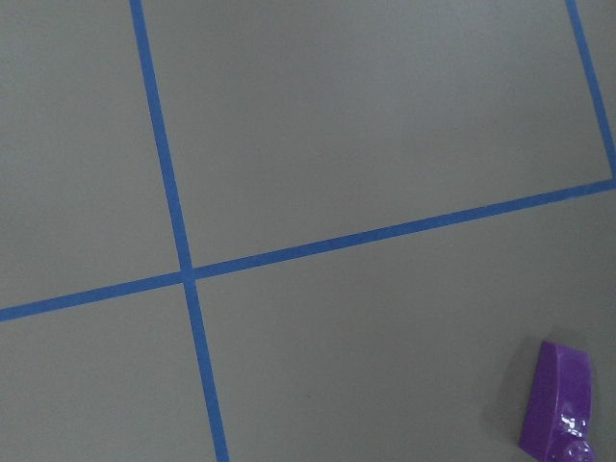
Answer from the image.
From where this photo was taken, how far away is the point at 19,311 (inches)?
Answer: 14.2 inches
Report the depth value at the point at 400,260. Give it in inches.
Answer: 15.3 inches
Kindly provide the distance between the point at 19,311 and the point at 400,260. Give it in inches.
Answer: 12.5 inches
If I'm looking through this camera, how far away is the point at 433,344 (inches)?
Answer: 15.2 inches
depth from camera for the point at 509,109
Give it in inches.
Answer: 16.2 inches
